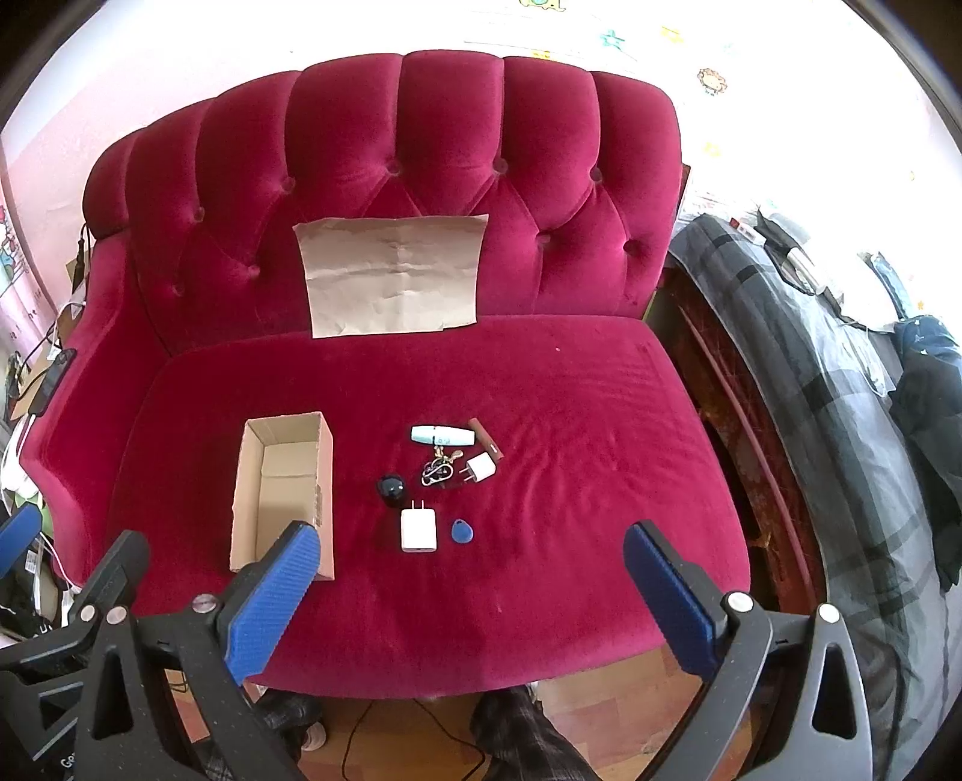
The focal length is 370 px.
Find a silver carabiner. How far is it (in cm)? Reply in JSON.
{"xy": [438, 472], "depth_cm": 50.2}
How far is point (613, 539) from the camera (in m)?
0.47
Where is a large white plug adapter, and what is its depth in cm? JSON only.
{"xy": [418, 526], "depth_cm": 44.4}
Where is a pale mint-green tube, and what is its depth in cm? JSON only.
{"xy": [441, 436], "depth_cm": 51.4}
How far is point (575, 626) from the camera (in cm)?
40.6
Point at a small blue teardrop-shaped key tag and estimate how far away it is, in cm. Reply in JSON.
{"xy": [462, 530], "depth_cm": 46.3}
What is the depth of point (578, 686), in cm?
64.3
